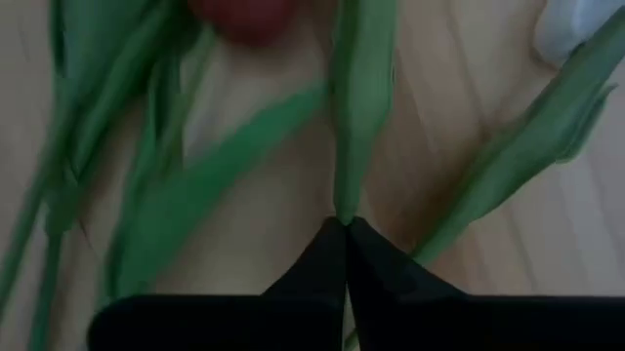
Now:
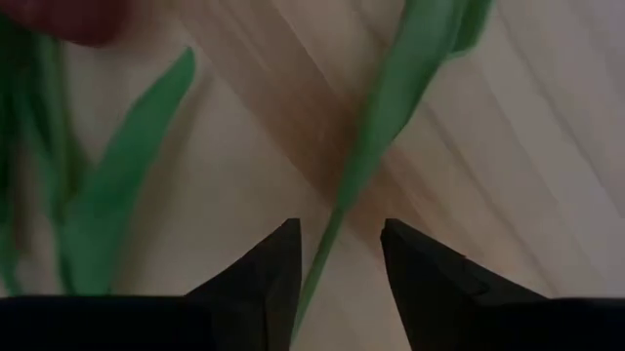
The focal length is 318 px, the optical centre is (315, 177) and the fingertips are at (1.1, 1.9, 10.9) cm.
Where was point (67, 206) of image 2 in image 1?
[152, 186]
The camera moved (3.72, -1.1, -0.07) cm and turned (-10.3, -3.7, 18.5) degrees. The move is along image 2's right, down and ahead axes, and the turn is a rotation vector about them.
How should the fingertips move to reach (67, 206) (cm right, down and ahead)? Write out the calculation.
Match in image 1: (152, 186)
Lens distortion: small
Without the rotation = (152, 186) rotated by (10.3, 3.7, -18.5) degrees = (179, 177)
Disparity in x = 179 - 67 = 112 px
Pixels from centre = 179 - 315 = -136 px
Depth = (focal length × move right - pixels from centre × move ahead) / disparity = (318 × 3.72 - (-136) × (-0.07)) / 112 = (1182.96 - 9.52) / 112 = 1173.44 / 112 = 10.5 cm
Right of the camera = (x - centre x) × depth / focal length = (67 - 315) × 10.5 / 318 = -8.2 cm
Down from the camera = (y - centre y) × depth / focal length = (206 - 177) × 10.5 / 318 = 1.0 cm
Offset = (right, down, depth) - fingertips = (-8.2, 1.0, 10.5) - (1.1, 1.9, 10.9) = (-9.3, -0.9, -0.4) cm
Would closing now pinch that exact spot? no
